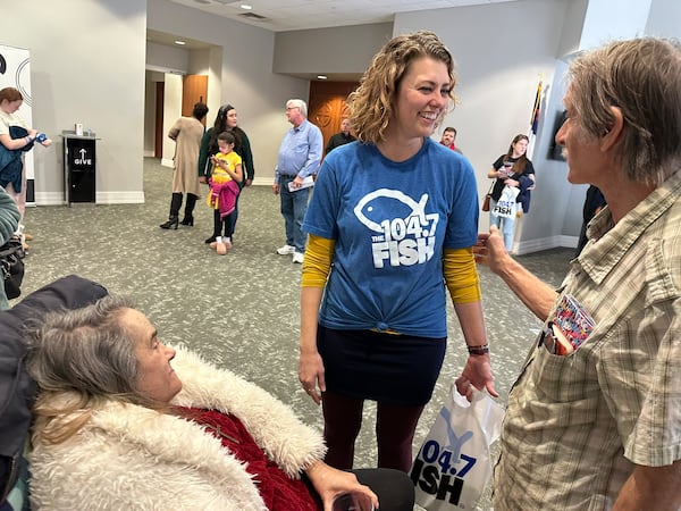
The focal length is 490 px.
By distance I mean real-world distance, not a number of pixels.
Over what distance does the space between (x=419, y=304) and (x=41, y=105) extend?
6483 millimetres

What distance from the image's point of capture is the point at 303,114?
4.69 m

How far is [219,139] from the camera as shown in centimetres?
471

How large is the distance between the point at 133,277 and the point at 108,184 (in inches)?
139

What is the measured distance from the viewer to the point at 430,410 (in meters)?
2.45

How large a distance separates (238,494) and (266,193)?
8838mm

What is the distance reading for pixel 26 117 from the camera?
576cm

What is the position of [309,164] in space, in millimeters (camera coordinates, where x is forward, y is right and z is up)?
(4672, -297, 871)

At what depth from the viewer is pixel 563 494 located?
33.1 inches

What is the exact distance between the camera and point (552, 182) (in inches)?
261

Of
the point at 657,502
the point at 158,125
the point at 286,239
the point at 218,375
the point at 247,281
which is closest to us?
the point at 657,502

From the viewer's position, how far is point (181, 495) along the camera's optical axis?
2.72 ft

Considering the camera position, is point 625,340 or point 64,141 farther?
point 64,141

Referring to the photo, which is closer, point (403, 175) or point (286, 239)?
point (403, 175)

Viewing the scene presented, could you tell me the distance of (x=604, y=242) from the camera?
77cm

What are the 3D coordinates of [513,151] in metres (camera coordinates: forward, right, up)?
(5.47, 1.93, 1.16)

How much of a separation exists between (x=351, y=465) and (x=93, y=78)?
6.52 metres

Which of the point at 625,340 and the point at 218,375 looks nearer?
the point at 625,340

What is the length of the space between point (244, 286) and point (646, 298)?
11.6 ft

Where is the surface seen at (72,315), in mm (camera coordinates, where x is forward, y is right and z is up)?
(938, -514, -114)

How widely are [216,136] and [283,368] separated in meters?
2.97

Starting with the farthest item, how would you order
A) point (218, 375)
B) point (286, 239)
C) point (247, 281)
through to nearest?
point (286, 239)
point (247, 281)
point (218, 375)

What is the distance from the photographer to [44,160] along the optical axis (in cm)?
627
